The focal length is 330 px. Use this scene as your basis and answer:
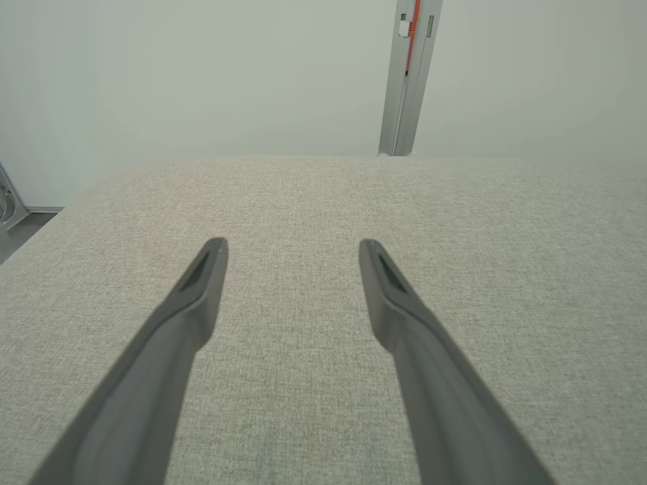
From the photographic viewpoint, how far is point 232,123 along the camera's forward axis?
0.694 meters

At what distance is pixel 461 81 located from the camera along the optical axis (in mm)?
647

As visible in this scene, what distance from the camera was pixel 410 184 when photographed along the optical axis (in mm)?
353

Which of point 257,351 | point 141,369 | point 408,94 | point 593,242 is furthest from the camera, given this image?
point 408,94

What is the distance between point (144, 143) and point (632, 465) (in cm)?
85.6

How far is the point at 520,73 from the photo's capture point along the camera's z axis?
63.7 centimetres

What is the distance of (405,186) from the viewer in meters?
0.350

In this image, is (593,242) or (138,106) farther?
(138,106)

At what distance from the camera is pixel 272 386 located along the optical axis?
0.587ft

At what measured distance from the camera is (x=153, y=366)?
0.063 m

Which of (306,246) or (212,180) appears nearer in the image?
(306,246)

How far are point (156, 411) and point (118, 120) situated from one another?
0.817 m

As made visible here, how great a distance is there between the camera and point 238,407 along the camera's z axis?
17.0 centimetres

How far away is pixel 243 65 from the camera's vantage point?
62.2 cm

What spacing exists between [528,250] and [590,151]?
0.638 metres

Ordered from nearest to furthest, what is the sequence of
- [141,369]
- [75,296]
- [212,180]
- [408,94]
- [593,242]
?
1. [141,369]
2. [75,296]
3. [593,242]
4. [212,180]
5. [408,94]

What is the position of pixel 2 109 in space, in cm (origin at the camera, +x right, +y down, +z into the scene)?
(-74.6, -31.1, 65.4)

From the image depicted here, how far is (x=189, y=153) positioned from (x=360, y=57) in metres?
0.422

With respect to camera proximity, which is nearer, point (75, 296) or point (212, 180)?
point (75, 296)

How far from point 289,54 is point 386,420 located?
0.636 m

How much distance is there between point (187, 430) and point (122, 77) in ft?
2.403

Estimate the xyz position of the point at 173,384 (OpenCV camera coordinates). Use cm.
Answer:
(-3.1, 3.0, 6.6)

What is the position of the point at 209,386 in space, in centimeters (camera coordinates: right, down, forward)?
(-6.2, 7.9, 17.6)
